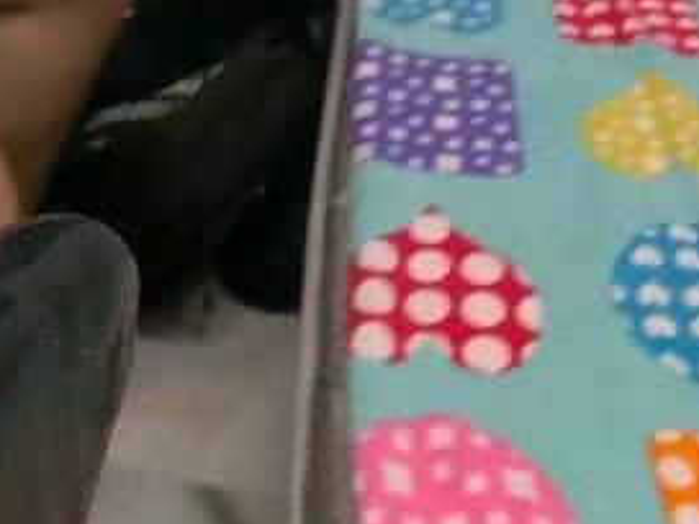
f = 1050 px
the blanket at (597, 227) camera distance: 67 centimetres
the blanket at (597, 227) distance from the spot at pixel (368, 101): 19 centimetres
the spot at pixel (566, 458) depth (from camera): 53 centimetres
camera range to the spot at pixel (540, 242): 65 centimetres
